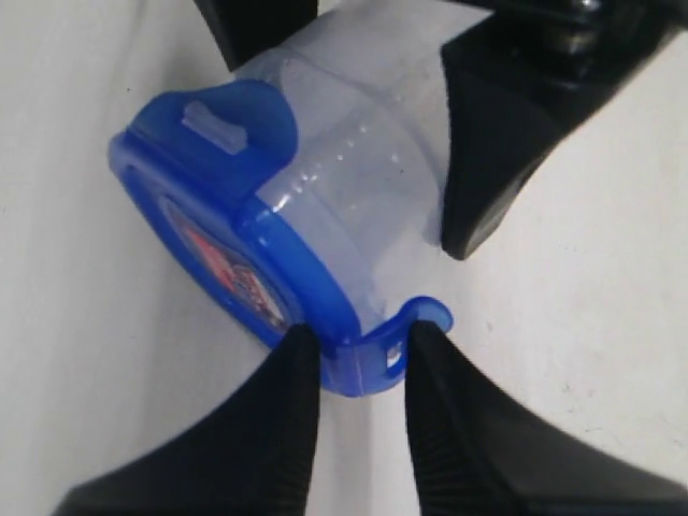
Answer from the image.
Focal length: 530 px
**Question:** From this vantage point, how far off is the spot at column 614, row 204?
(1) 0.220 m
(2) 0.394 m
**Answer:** 1

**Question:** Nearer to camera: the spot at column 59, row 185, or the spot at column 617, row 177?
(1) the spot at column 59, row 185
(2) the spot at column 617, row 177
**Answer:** 1

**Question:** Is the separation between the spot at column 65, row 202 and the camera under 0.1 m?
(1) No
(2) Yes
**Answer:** 1

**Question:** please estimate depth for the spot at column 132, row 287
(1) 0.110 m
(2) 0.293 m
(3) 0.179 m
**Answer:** 3

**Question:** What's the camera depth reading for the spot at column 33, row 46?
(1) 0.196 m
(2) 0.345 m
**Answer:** 1

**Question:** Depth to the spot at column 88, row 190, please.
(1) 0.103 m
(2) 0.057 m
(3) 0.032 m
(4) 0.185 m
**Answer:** 4

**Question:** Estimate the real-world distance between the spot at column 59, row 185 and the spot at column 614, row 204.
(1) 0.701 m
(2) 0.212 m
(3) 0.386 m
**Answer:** 2

